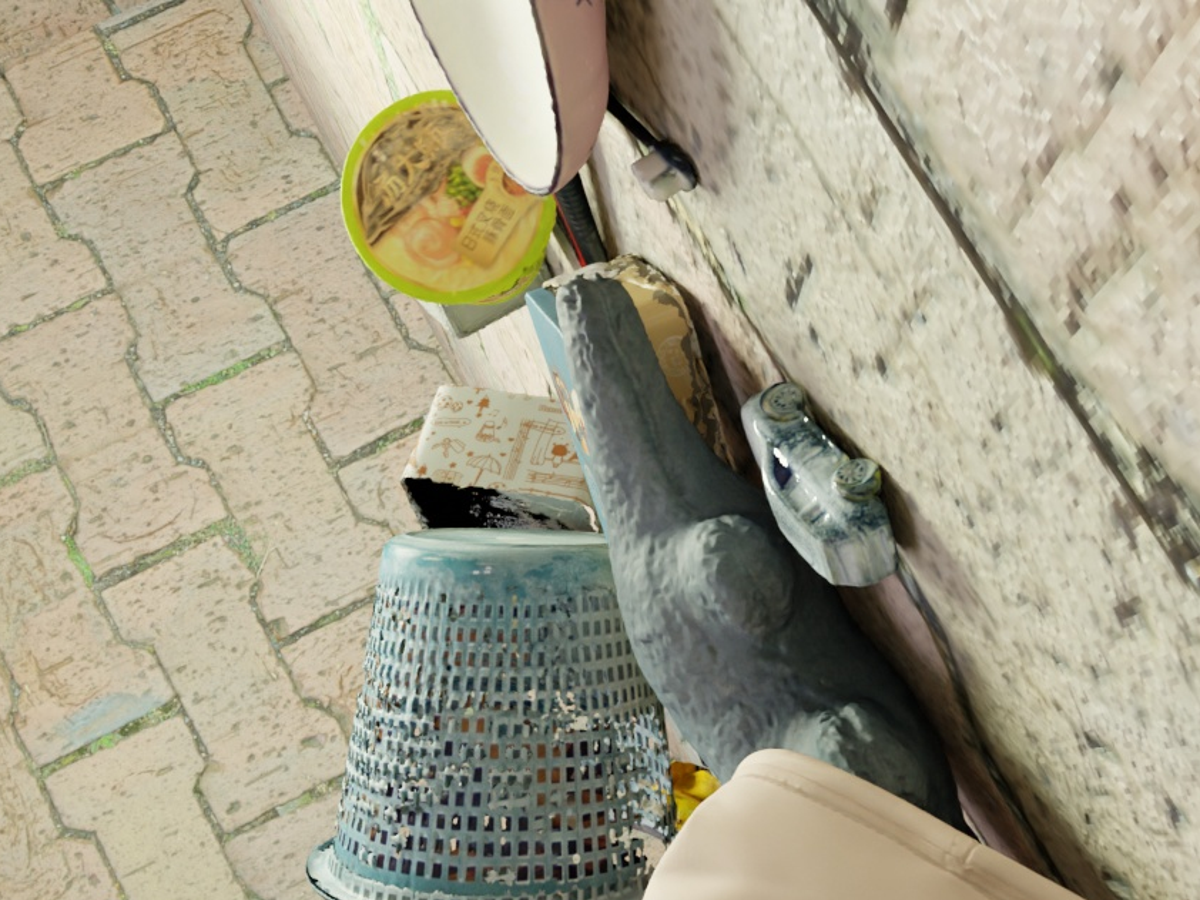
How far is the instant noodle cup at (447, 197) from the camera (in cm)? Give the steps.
Edges: (362, 130), (518, 295)
Real size ≈ 12.9 cm
Size in the image = √((518 − 362)² + (295 − 130)²) = 227 px
Focal length ≈ 1310 px
Distance from the camera = focal length × real size / size in the image = 1310 × 12.9 / 227 = 74.4 cm
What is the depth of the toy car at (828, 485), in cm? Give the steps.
Edges: (789, 383), (858, 587)
Real size ≈ 7.7 cm
Size in the image = √((858 − 789)² + (587 − 383)²) = 215 px
Distance from the camera = focal length × real size / size in the image = 1310 × 7.7 / 215 = 46.9 cm
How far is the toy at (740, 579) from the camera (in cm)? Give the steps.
Edges: (573, 277), (968, 832)
Real size ≈ 28.1 cm
Size in the image = √((968 − 573)² + (832 − 277)²) = 681 px
Distance from the camera = focal length × real size / size in the image = 1310 × 28.1 / 681 = 54.1 cm
